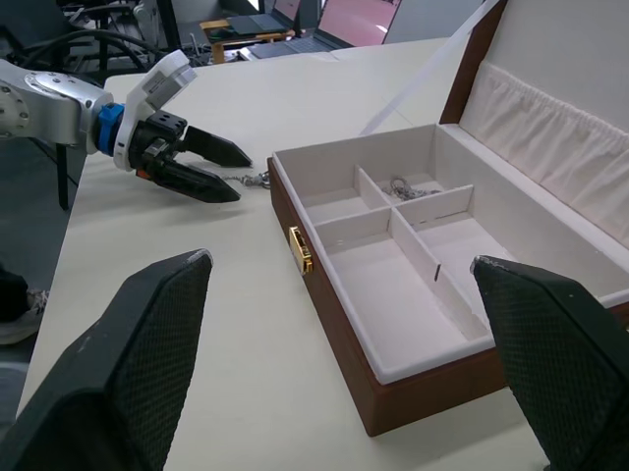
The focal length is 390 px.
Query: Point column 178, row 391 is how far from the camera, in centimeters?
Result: 7.8 cm.
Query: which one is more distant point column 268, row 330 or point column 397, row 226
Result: Point column 397, row 226.
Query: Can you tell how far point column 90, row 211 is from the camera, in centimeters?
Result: 35.7 cm.
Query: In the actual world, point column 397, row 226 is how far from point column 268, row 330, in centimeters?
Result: 12.9 cm.
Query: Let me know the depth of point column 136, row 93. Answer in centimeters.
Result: 32.5 cm.
